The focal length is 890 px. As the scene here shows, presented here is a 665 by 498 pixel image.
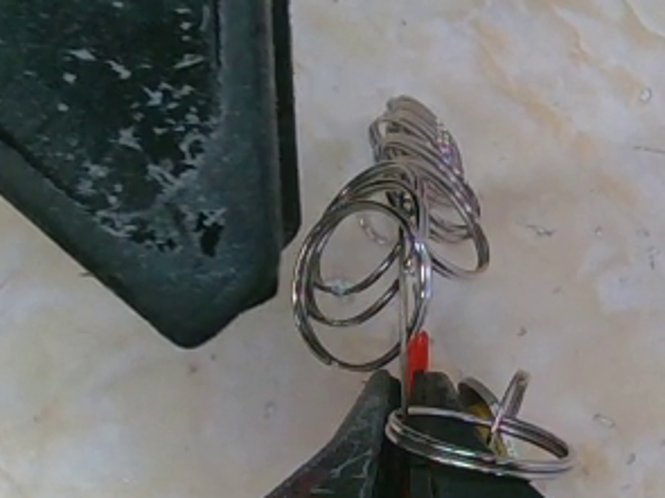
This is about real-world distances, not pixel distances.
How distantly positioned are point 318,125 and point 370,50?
33mm

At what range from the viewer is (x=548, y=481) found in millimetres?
239

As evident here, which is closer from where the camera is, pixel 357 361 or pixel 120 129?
pixel 120 129

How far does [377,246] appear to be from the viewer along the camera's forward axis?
0.845 feet

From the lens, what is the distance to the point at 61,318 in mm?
237

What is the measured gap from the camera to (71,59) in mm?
77

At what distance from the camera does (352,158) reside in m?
0.27

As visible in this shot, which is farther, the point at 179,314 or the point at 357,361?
the point at 357,361

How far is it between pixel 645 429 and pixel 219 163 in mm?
206

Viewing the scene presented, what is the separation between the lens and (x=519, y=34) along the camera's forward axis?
293mm

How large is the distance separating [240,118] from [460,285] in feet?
0.61

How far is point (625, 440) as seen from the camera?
0.25 meters

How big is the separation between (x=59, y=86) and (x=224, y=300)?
23mm

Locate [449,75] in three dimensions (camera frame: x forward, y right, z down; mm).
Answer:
(283, 38, -56)

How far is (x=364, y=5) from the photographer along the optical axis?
287mm

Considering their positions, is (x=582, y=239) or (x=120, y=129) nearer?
(x=120, y=129)

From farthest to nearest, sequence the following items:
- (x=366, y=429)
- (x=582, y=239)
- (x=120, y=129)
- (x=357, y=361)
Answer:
(x=582, y=239) > (x=357, y=361) > (x=366, y=429) > (x=120, y=129)

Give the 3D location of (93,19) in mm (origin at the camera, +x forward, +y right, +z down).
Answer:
(77, -20, -19)

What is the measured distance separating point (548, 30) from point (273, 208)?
238mm

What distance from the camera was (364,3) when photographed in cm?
28.7

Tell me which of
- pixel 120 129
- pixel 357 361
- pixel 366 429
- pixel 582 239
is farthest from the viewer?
pixel 582 239

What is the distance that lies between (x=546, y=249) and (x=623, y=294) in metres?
0.03

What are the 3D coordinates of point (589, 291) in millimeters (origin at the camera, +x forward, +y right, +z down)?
(263, 78, 13)
